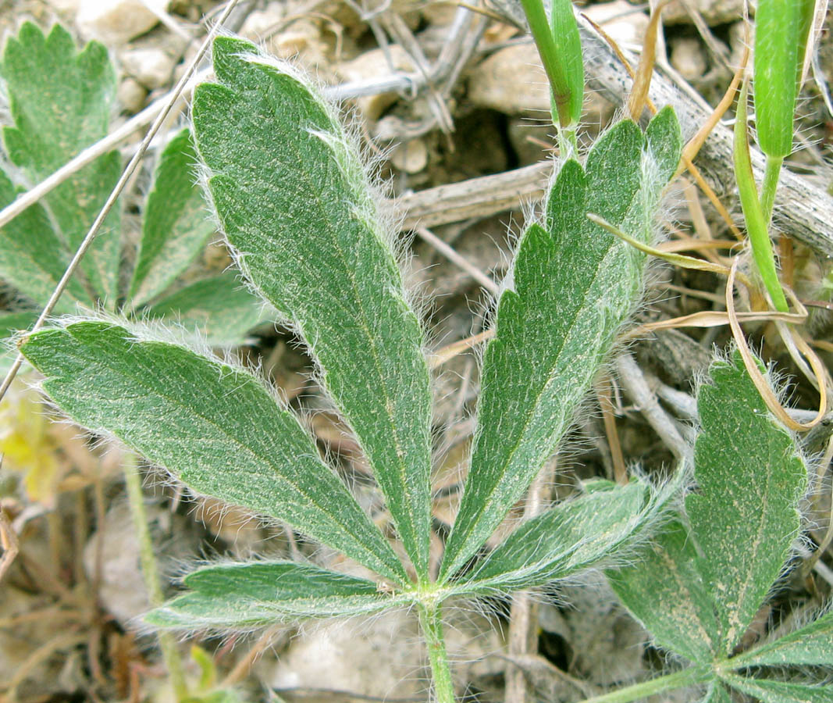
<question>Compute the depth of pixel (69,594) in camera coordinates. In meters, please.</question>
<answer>about 0.100 meters</answer>
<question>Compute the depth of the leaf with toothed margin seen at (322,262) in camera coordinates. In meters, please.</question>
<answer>about 0.070 meters</answer>
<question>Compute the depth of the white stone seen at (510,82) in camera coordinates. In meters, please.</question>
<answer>about 0.097 meters</answer>
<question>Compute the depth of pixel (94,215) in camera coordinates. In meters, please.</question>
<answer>about 0.092 meters</answer>
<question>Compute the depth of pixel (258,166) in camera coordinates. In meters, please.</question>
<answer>about 0.069 meters</answer>
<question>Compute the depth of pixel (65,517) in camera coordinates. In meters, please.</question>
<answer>about 0.103 meters</answer>
